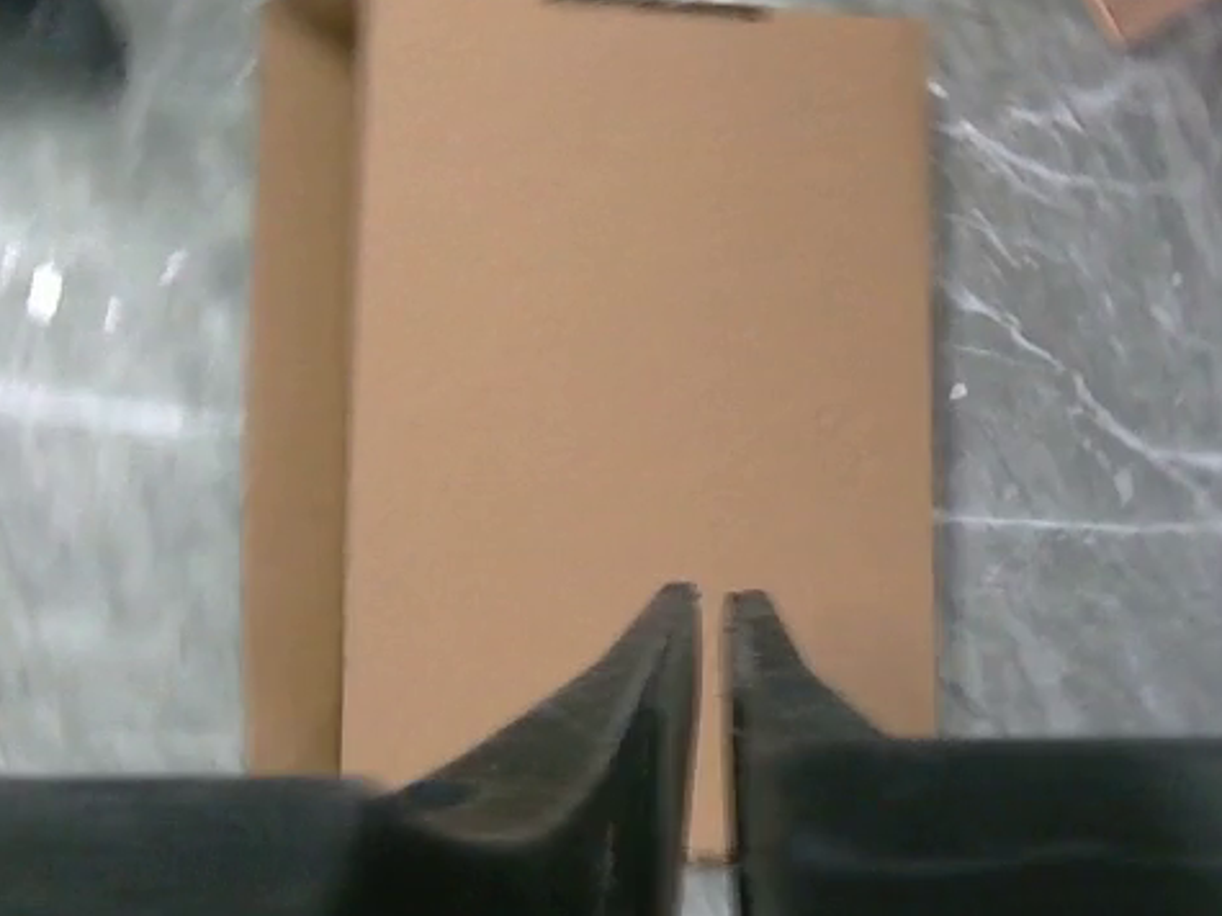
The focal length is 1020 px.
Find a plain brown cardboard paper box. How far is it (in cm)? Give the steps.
Location: (587, 351)
Opposite edges: (251, 405), (929, 425)
Size in pixels = √((929 - 251)² + (425 - 405)²) = 678 px
Actual size ≈ 14.9 cm
Depth = focal length × actual size / size in pixels = 1020 × 14.9 / 678 = 22.4 cm
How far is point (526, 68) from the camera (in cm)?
22.7
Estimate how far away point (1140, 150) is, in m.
0.289
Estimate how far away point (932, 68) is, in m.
0.280
